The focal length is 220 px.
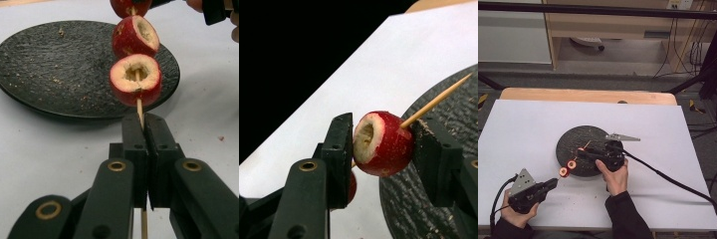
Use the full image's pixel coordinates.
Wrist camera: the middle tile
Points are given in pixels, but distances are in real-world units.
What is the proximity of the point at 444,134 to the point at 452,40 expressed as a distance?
285 millimetres

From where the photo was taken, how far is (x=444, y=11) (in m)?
0.385

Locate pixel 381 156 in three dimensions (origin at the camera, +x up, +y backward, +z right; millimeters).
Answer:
(-15, -89, 10)

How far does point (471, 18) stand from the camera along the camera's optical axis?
32.1 centimetres

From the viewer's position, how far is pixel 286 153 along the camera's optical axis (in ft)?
1.290

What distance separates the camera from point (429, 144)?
80mm

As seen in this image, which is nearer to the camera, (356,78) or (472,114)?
(472,114)

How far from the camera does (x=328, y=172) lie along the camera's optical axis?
0.073m

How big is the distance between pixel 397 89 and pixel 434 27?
5.83 inches

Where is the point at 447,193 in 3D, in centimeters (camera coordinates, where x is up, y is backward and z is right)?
(-2.6, -7.3, 3.1)

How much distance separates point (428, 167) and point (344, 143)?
0.107 ft

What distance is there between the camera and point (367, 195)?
8.82 inches

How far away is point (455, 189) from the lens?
0.068 meters

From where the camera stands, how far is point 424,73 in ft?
0.992

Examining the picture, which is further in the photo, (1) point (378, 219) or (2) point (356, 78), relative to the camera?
(2) point (356, 78)

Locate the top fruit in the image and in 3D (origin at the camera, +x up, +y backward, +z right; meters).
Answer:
(381,146), at (-0.011, -0.089, 0.010)

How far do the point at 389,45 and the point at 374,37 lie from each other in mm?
89

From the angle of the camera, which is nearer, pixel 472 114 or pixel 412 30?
pixel 472 114
